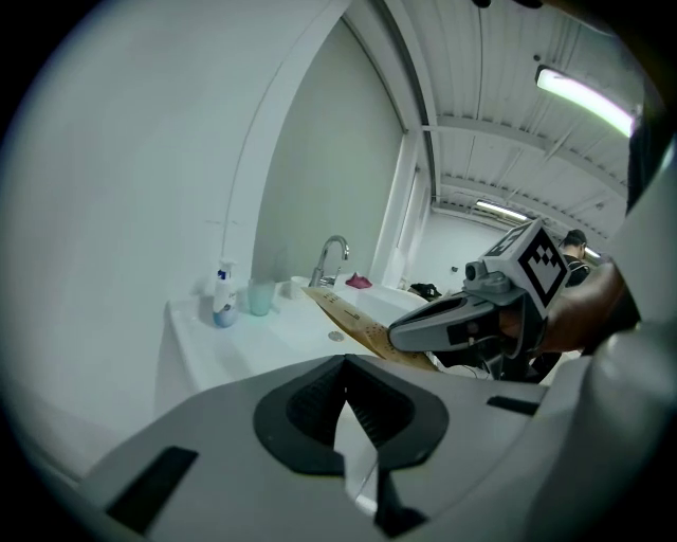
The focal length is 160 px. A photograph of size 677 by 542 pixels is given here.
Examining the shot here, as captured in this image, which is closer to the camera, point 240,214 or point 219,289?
point 219,289

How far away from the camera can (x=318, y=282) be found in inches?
26.48

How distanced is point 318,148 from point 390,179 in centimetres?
123.5

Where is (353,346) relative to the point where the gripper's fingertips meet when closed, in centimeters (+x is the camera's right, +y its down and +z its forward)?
(3.8, 24.1, 50.2)

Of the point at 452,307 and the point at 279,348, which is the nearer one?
the point at 452,307

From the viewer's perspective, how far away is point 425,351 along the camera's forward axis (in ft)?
0.482

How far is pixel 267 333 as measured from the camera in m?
0.378

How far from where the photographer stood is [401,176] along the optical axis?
1.677m

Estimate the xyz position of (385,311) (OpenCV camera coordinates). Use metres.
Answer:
(0.229, 0.201, 0.822)

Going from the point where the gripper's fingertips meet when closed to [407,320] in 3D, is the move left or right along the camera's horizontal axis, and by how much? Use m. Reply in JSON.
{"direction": "right", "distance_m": 0.063}

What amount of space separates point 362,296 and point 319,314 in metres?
0.328

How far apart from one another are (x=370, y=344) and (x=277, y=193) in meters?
0.700

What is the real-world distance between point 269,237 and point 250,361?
1.745 ft

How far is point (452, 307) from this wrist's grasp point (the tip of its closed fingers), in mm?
131

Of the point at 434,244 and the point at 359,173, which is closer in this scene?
the point at 359,173

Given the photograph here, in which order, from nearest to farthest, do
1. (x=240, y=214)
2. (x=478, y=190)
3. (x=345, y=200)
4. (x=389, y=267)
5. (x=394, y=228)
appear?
(x=240, y=214), (x=345, y=200), (x=394, y=228), (x=389, y=267), (x=478, y=190)

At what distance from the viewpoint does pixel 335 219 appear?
40.50 inches

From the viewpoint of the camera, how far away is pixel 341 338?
25.43 inches

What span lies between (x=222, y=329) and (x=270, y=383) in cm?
37.9

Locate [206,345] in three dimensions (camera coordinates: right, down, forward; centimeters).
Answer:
(-28.7, 15.2, 26.1)

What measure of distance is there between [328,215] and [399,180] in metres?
1.305

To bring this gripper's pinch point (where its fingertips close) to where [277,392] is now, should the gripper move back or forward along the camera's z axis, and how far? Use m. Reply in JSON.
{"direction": "back", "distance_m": 0.054}

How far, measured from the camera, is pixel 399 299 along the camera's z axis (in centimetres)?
90.4

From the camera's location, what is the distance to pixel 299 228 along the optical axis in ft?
2.598

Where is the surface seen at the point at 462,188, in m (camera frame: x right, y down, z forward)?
(2.596, -1.842, 2.730)

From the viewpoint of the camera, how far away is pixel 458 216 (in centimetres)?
372.3

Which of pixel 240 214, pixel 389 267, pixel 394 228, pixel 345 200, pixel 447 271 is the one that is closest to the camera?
pixel 240 214
